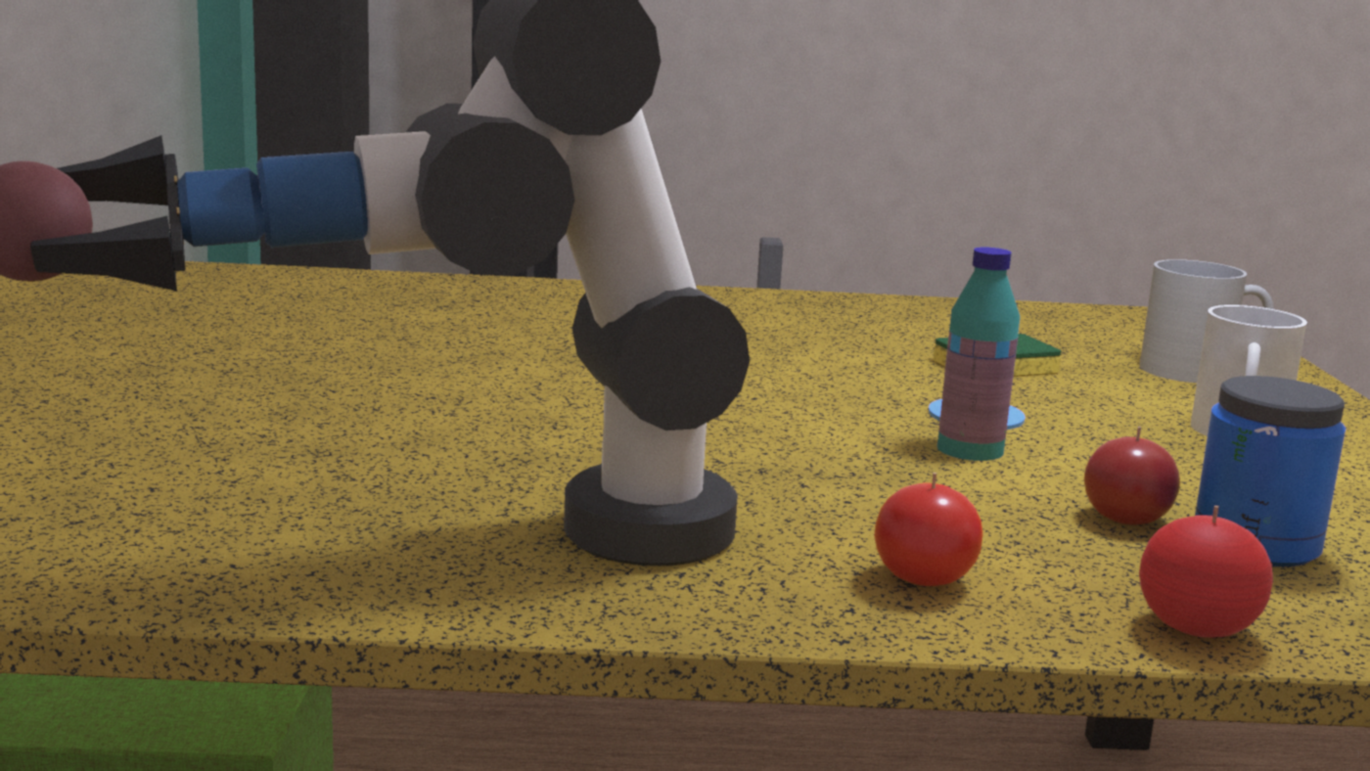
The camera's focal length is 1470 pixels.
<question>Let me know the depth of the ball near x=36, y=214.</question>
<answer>It's about 78.8 cm away.</answer>
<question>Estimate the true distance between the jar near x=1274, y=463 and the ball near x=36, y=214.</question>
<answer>About 78.7 cm, straight-line.</answer>
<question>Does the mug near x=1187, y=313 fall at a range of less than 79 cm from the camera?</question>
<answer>No.</answer>
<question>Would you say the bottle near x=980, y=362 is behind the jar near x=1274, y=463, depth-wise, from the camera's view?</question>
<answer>Yes.</answer>
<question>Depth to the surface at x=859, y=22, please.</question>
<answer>It's roughly 399.7 cm from the lens.</answer>
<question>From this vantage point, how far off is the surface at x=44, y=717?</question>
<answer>Looks like 175.9 cm.</answer>
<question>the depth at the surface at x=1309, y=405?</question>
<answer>98.8 cm from the camera.</answer>
